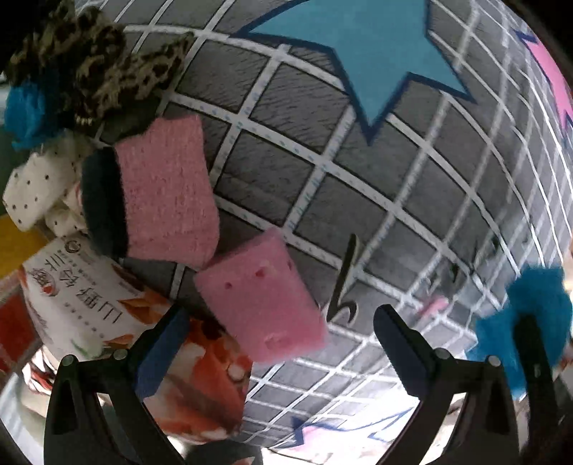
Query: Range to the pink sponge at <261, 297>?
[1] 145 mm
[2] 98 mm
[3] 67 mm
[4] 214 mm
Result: 2
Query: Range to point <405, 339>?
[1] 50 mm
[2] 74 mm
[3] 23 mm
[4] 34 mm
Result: 2
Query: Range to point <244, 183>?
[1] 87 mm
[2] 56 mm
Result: 1
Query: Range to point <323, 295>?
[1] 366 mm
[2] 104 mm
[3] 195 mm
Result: 2
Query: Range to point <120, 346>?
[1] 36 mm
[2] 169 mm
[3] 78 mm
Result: 3
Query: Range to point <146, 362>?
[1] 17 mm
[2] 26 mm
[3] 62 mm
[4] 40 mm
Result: 3
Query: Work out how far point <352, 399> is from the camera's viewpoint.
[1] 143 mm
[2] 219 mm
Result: 1
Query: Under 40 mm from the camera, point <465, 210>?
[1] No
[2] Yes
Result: 1
